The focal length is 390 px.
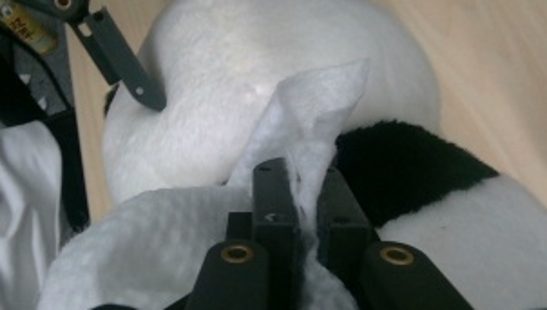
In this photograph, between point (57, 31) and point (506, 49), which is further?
point (57, 31)

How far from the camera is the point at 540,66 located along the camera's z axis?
225 millimetres

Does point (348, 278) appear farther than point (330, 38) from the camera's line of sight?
No

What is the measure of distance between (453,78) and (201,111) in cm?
15.7

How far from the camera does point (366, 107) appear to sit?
12.2 centimetres

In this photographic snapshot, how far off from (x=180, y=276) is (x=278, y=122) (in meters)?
0.049

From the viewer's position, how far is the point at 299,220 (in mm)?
87

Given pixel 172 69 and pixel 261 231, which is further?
pixel 172 69

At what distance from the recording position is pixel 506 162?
209 millimetres

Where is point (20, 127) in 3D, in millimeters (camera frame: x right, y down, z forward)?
(-237, -26, 356)

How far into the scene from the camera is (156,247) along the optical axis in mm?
94

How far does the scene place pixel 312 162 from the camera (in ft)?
0.322

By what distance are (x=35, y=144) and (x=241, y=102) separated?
28.7cm

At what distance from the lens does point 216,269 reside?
0.066m

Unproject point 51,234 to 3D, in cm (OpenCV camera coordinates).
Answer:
(-17.2, 6.2, 29.4)

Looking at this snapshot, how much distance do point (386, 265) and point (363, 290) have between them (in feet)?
0.035

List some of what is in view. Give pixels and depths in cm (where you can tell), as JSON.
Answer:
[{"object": "crumpled white wipe", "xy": [305, 115], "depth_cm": 11.2}, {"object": "black fur band", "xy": [403, 169]}]

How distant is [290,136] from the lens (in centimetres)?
11.0
